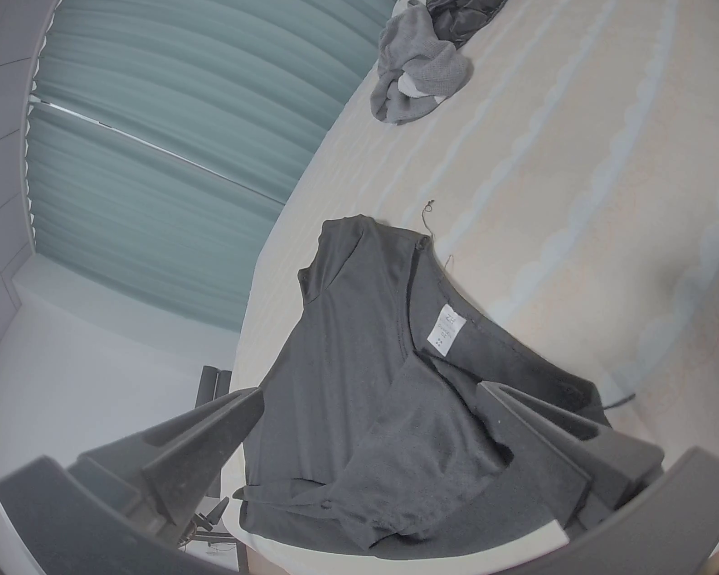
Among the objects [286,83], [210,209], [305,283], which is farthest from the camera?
[210,209]

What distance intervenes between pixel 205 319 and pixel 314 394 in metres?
2.45

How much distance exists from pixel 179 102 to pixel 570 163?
5.912 feet

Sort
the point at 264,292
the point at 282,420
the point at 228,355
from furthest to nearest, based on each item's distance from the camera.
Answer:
the point at 228,355 > the point at 264,292 > the point at 282,420

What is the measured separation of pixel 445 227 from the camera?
197mm

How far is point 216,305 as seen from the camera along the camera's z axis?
2095 millimetres

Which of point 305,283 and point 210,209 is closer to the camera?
point 305,283

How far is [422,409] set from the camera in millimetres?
146

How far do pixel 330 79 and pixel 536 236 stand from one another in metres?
1.54

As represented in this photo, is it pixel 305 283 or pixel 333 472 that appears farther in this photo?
pixel 305 283

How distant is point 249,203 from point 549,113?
68.08 inches

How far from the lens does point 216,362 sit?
206.8 centimetres

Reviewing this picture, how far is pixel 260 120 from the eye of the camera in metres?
1.15

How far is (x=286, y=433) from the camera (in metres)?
0.32

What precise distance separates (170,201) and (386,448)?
6.496 ft

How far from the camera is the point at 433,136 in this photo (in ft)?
0.83

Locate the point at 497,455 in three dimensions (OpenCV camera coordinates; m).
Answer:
(0.070, 0.087, 0.095)

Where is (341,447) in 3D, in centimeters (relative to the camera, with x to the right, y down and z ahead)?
(-1.9, 16.2, 21.2)

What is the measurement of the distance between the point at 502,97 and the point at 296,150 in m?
1.45

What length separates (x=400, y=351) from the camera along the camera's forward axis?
190 millimetres

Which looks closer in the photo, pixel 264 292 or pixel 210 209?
pixel 264 292

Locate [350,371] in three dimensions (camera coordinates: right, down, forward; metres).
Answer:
(-0.010, 0.089, 0.241)

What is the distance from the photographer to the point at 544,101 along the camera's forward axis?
0.426 ft
